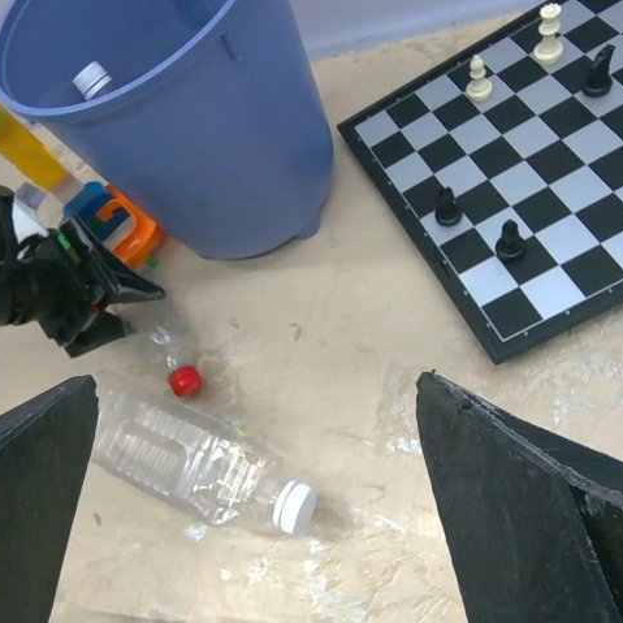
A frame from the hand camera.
Would taping a card over the left half of the image leave the bottle near 168,448 mostly uncovered?
No
Which way does the white cap near 294,506 slide in the picture if it's pulled toward the bottle near 168,448, right or left?
Left
